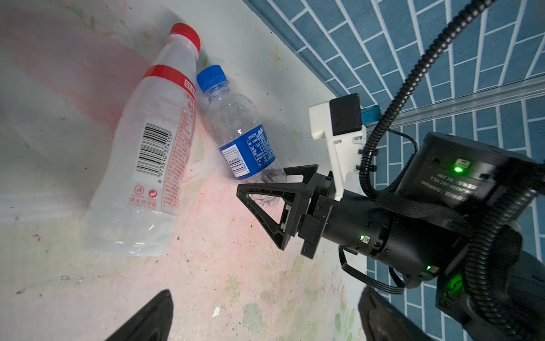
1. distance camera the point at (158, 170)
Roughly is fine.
14 cm.
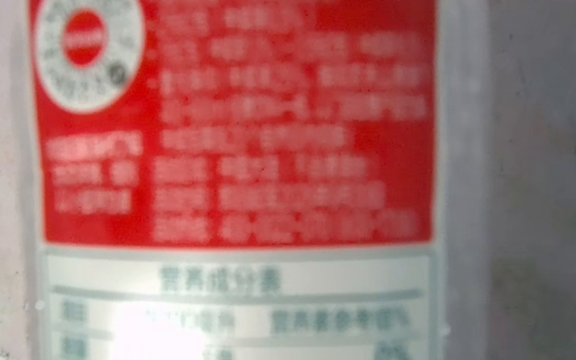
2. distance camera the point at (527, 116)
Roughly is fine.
14 cm.
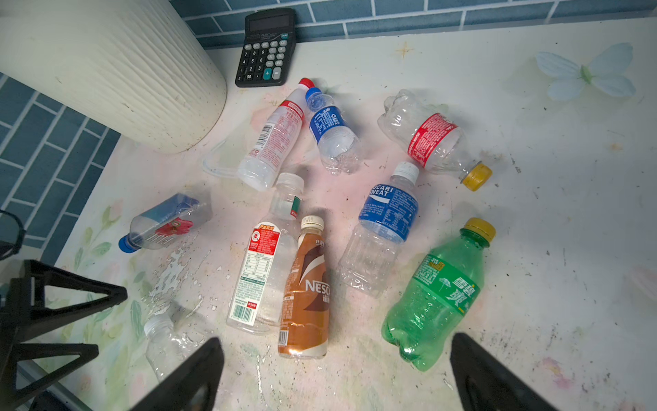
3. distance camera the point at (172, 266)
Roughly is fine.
41 cm.
